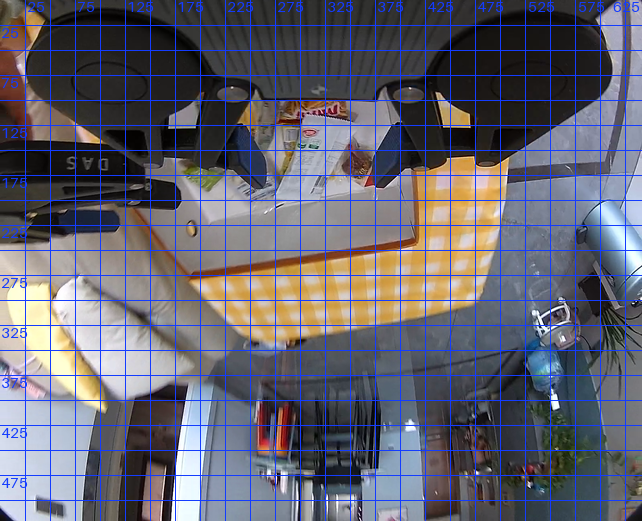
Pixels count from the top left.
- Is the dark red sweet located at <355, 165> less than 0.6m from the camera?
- Yes.
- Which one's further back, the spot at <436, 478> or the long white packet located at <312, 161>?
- The spot at <436, 478>.
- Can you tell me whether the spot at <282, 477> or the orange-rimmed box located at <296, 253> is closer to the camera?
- The orange-rimmed box located at <296, 253>.
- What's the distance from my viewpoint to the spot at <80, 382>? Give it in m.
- 0.61m.
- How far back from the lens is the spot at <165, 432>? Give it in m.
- 2.59m.
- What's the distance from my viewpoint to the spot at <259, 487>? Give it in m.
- 2.30m.
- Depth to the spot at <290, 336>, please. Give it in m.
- 0.72m.
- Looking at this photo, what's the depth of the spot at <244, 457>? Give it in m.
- 2.26m.
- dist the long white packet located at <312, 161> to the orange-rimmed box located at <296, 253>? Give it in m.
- 0.11m.
